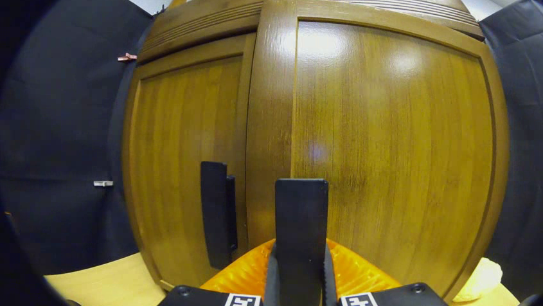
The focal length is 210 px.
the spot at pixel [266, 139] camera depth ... 0.160 m.
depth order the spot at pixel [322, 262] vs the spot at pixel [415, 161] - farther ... The spot at pixel [415, 161].
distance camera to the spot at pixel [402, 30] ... 0.142 m.
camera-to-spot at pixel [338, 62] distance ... 0.160 m.
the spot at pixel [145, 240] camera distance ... 0.292 m.
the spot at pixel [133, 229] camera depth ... 0.297 m.
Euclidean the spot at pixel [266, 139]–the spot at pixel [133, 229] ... 0.341 m.
